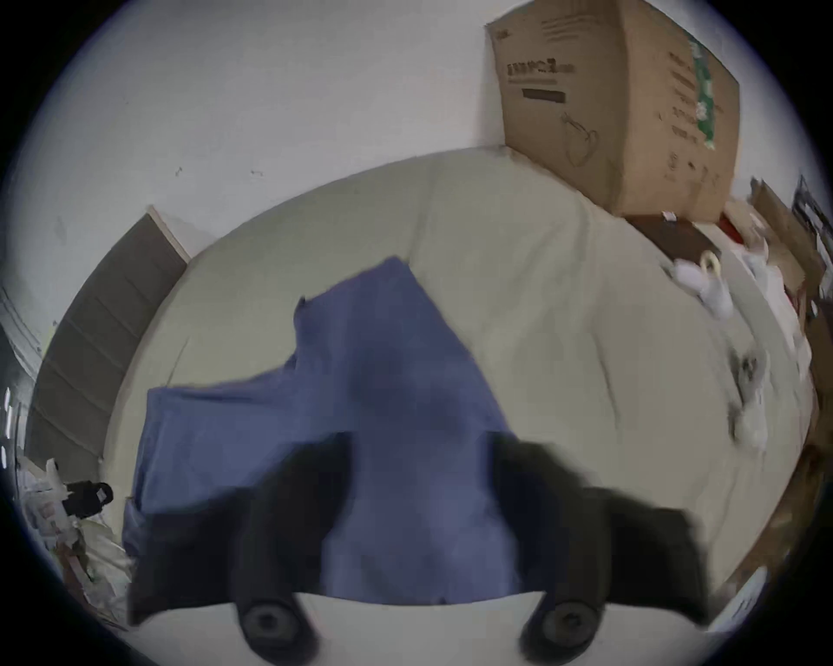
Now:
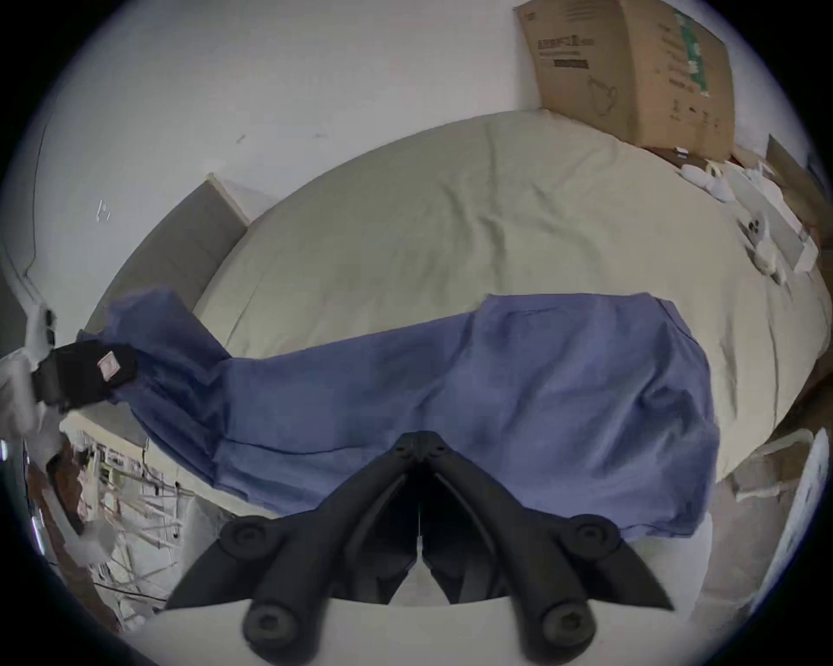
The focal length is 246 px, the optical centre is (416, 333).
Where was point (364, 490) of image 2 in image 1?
on the gripper
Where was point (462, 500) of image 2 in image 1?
on the gripper
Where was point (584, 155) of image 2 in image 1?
[542, 241]
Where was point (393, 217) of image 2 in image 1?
[284, 345]
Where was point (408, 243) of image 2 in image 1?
[289, 405]
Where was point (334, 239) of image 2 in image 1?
[232, 356]
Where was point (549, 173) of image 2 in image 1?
[483, 286]
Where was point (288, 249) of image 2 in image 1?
[199, 342]
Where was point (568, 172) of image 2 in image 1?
[511, 286]
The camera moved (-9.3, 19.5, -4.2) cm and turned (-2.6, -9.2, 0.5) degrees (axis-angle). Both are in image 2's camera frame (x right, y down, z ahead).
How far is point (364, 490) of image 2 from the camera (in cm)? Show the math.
Match in image 1: it moves with the camera, so can't triangulate
Estimated depth: about 6.3 cm
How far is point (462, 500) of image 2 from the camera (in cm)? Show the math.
Match in image 1: it moves with the camera, so can't triangulate
Estimated depth: about 6.1 cm
